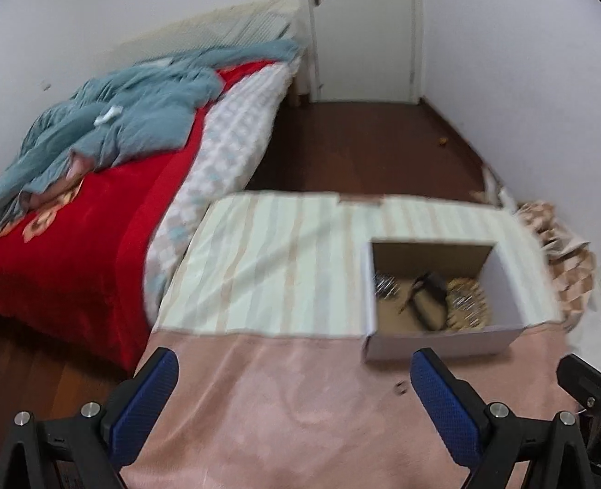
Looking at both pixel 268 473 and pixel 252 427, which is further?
pixel 252 427

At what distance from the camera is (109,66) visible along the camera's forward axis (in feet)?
5.616

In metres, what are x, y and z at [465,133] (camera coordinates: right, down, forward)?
(1.028, -0.711, 1.459)

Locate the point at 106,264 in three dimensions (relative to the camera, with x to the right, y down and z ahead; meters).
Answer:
(-0.300, 0.026, 0.364)

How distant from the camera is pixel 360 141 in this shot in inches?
63.26

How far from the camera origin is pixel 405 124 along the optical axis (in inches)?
70.81

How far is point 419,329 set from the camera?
308mm

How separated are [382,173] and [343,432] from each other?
51.23 inches

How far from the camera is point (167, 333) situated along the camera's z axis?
0.319 m

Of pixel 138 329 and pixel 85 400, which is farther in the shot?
pixel 85 400

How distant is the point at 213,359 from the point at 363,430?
0.606 feet

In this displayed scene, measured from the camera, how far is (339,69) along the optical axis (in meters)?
1.969

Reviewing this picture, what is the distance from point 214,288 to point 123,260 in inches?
6.05

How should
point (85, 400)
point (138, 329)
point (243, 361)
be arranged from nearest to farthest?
point (243, 361) < point (138, 329) < point (85, 400)

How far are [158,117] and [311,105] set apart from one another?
1.762 m

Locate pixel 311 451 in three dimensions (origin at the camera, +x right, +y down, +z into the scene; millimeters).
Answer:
(12, 201, 223)

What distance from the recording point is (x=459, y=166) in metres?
1.395

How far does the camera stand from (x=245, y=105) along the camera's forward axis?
2.748ft

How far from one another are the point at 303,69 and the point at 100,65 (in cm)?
182.5

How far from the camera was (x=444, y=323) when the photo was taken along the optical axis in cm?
29.8

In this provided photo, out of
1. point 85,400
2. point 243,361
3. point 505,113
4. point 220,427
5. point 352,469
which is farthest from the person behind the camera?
point 505,113

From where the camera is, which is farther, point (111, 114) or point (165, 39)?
point (165, 39)

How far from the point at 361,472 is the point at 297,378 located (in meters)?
0.124
